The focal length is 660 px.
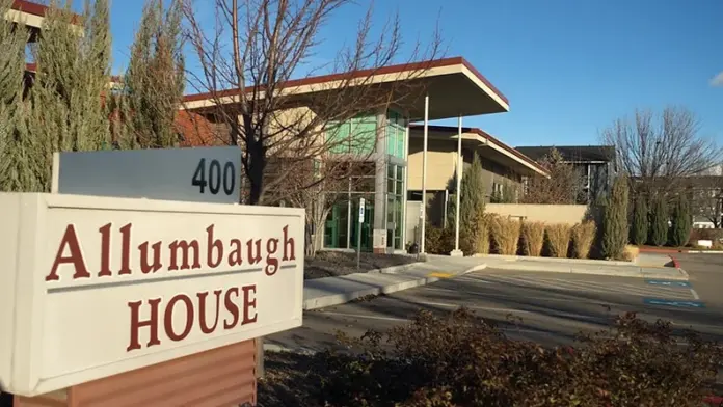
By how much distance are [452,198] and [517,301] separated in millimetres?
17501

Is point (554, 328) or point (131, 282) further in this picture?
point (554, 328)

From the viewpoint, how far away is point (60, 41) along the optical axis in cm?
896

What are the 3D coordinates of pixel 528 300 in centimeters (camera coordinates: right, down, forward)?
(386, 225, 1528)

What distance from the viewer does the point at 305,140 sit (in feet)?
19.8

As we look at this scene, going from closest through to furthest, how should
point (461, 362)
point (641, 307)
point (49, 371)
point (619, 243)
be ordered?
point (49, 371) < point (461, 362) < point (641, 307) < point (619, 243)

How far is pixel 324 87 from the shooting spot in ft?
22.5

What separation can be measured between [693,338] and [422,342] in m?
2.18

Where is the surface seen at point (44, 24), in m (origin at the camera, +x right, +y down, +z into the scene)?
(-4.41, -2.49, 9.19)

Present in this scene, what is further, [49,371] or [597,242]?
[597,242]

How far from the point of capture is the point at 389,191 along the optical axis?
26453mm

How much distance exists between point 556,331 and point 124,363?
9359mm

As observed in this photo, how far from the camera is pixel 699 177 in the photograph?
179 feet

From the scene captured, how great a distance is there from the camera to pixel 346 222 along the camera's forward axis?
27188mm

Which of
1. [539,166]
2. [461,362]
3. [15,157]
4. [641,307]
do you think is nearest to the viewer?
[461,362]

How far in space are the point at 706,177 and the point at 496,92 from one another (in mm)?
37555

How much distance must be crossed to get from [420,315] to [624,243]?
2639 cm

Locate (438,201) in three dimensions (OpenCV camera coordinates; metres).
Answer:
(4.04, -0.08, 34.47)

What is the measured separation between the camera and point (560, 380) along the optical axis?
3.71 m

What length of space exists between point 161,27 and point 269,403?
4.56 metres

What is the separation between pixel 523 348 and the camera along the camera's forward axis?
14.8 feet

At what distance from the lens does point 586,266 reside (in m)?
26.7

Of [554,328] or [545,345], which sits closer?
[545,345]
